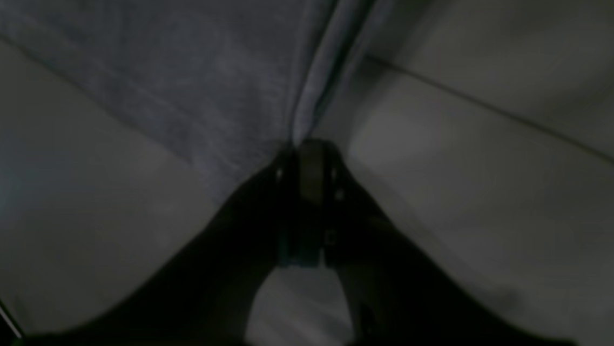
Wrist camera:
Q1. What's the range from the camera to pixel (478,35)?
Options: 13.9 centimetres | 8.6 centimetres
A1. 8.6 centimetres

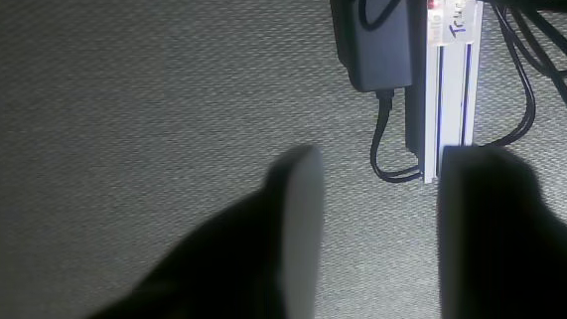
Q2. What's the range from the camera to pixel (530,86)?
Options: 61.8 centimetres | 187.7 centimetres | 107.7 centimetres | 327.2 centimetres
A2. 61.8 centimetres

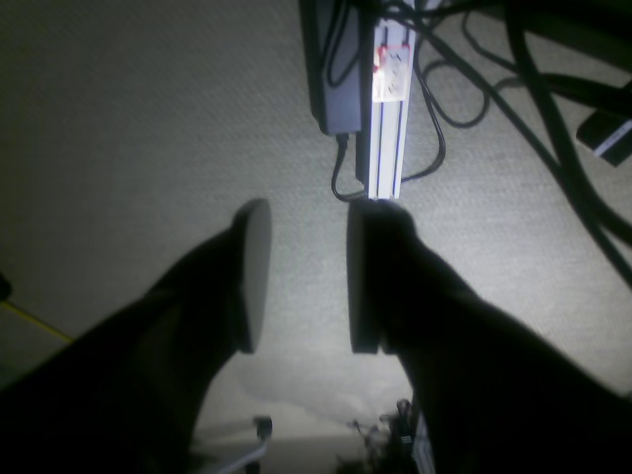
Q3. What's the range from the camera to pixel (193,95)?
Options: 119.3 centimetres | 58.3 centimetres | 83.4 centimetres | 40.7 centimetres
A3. 58.3 centimetres

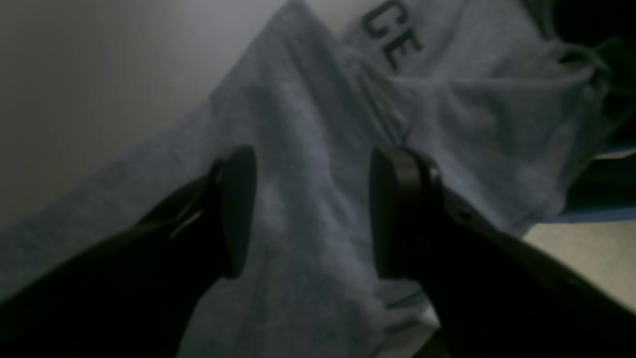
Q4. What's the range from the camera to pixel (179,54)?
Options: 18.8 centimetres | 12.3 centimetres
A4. 18.8 centimetres

